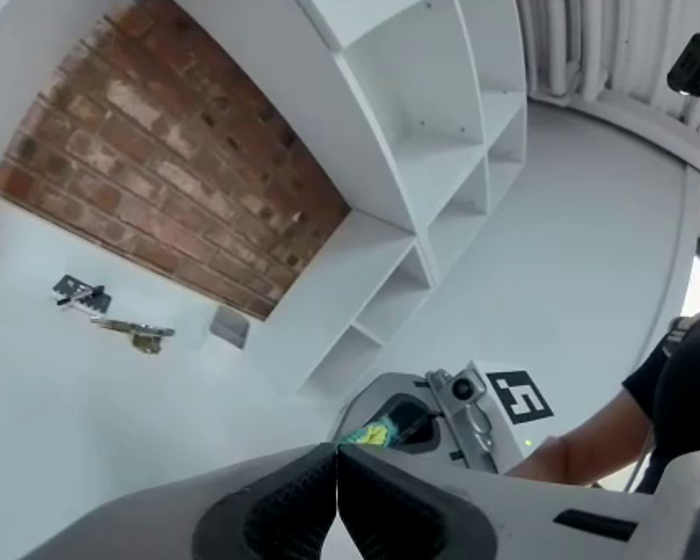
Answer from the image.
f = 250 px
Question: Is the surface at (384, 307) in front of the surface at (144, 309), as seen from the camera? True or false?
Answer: false

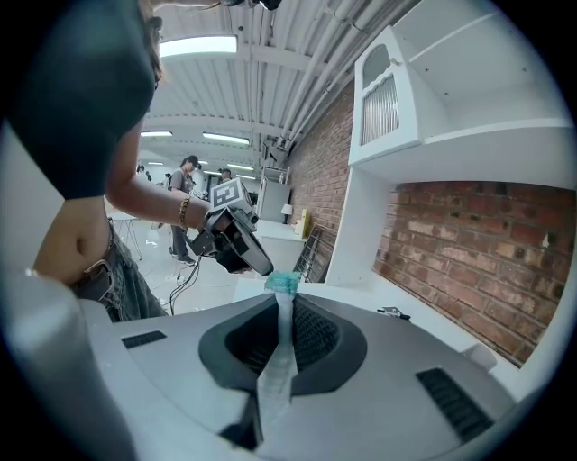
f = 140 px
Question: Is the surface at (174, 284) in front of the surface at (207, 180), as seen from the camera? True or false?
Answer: true

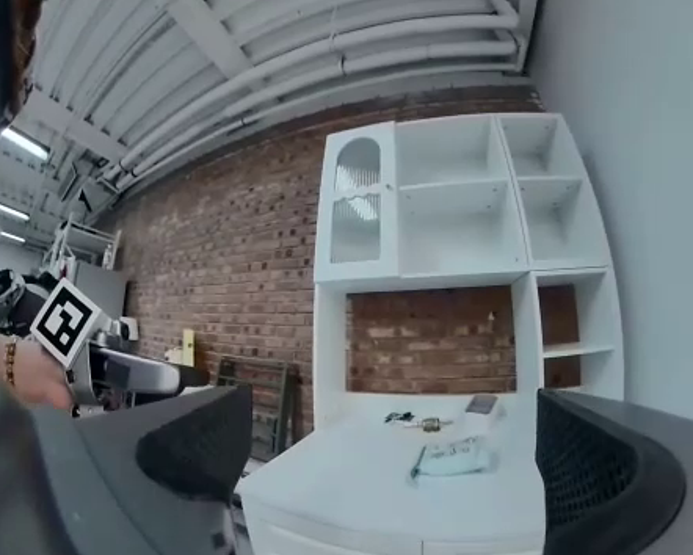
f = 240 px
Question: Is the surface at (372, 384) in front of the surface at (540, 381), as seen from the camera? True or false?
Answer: false

